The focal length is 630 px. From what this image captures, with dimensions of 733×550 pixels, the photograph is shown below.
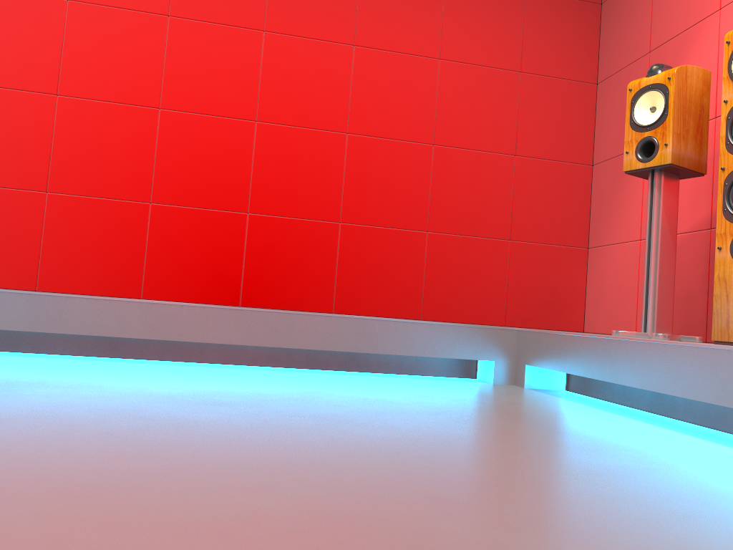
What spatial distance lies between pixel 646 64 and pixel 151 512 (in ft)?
11.3

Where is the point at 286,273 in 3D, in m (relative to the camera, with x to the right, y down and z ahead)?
(-0.43, -0.01, 3.42)

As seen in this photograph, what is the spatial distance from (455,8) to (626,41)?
98cm

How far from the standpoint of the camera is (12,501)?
78 cm

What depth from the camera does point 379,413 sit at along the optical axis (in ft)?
5.60

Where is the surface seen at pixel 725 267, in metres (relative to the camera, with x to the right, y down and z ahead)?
(1.10, -0.02, 1.95)

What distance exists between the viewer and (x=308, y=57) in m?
3.49

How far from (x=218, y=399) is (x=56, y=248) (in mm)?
1911

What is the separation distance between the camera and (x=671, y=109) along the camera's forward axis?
7.65 feet

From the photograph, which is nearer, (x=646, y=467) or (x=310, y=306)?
(x=646, y=467)

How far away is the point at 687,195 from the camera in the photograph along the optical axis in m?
2.97

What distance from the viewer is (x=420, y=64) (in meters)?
3.62

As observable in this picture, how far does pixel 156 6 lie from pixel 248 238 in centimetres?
131

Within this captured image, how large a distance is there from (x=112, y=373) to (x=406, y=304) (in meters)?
1.78

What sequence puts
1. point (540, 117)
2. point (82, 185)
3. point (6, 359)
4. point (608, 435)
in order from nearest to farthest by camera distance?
point (608, 435) → point (6, 359) → point (82, 185) → point (540, 117)

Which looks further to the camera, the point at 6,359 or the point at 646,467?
the point at 6,359

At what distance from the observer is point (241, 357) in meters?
2.76

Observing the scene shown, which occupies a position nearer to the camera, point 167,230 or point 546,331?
point 546,331

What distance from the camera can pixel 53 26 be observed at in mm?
3236

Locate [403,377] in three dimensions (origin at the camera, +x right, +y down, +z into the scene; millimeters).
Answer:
(162, 448, 2790)

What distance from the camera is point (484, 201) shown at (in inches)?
144

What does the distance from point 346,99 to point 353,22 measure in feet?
1.44

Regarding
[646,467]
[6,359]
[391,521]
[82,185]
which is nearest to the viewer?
[391,521]
